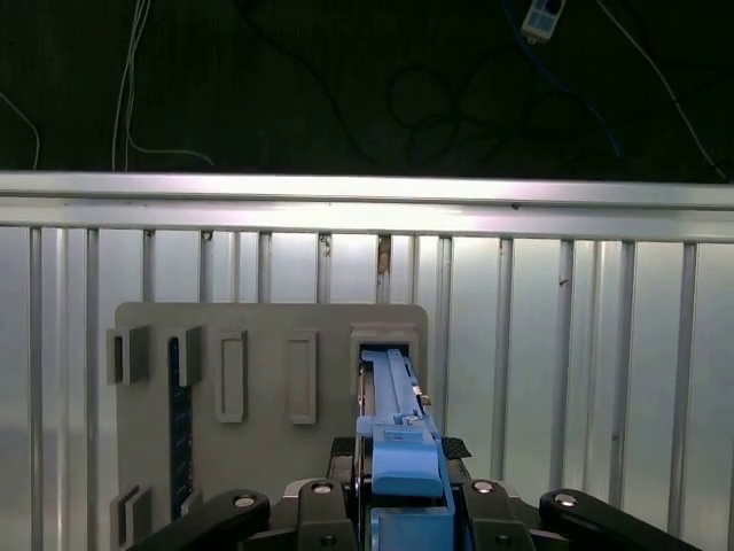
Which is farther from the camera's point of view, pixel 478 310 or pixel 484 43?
pixel 484 43

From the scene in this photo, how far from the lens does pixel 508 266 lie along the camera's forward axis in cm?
30.2

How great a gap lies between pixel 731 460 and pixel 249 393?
32.2cm

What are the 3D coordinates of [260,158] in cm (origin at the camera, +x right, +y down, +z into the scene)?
(-26.0, -30.8, 113.5)

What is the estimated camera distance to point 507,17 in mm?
1098

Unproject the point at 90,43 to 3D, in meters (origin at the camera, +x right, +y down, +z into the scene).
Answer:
(-0.706, -0.614, 1.154)

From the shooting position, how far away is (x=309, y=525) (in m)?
0.097

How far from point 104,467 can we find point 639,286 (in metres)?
0.384

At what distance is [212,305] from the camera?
0.973 ft

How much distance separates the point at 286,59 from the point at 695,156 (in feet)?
3.387

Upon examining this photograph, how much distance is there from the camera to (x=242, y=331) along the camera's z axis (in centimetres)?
29.1

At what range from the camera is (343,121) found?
1123mm

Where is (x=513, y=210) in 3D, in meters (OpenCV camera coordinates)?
(0.098, -0.047, 0.299)

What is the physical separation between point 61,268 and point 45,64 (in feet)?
3.897

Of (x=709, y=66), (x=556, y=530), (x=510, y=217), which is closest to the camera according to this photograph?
(x=556, y=530)

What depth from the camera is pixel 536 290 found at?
30.1 centimetres

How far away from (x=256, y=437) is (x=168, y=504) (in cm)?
7.6

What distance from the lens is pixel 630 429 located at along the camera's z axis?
30.1cm

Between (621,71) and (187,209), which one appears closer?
(187,209)

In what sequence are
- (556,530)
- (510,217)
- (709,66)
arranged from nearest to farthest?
(556,530)
(510,217)
(709,66)

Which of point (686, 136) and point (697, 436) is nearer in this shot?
point (697, 436)

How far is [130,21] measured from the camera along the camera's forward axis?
1145mm

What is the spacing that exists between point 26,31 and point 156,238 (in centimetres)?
128.4
